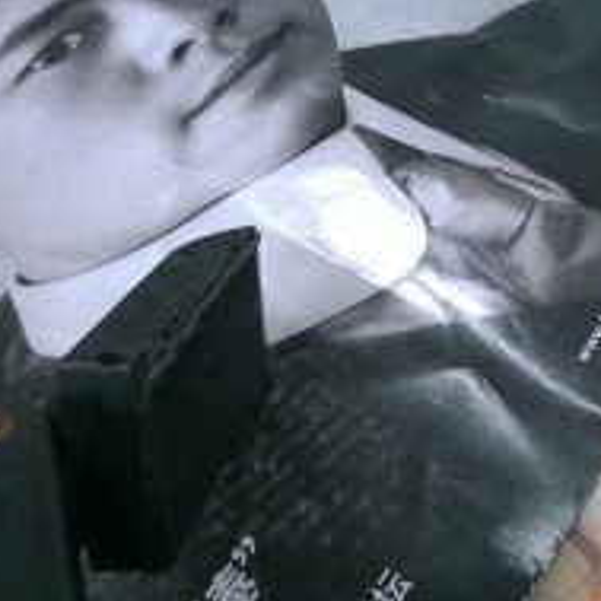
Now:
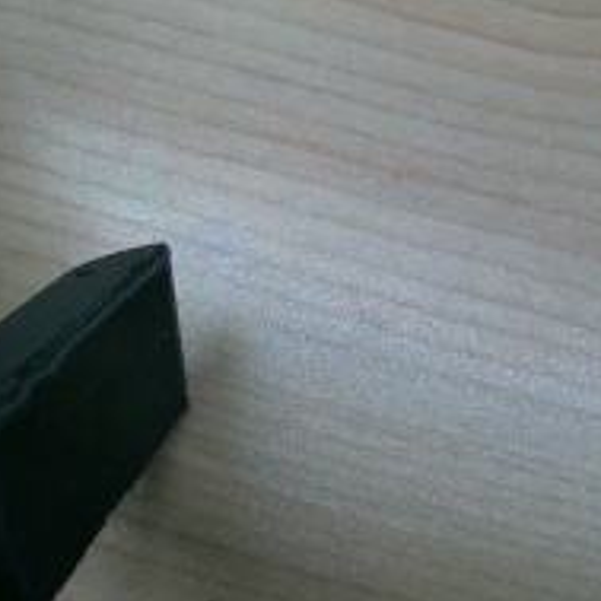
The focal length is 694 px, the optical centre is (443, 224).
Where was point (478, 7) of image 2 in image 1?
out of view
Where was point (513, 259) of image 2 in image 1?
out of view
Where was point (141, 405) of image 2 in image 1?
on the gripper
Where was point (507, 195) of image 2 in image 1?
out of view
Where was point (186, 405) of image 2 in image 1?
on the gripper
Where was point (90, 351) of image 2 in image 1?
on the gripper
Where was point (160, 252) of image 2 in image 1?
on the gripper
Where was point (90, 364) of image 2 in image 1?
on the gripper
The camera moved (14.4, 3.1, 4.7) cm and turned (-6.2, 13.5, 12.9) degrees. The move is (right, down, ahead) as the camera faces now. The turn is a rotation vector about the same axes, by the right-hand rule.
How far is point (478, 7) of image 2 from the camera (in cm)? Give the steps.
Same point in image 1: out of view, so can't triangulate
Depth by eye ≈ 12.3 cm
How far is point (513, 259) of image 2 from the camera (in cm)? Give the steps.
Same point in image 1: out of view, so can't triangulate
Depth by eye ≈ 10.5 cm
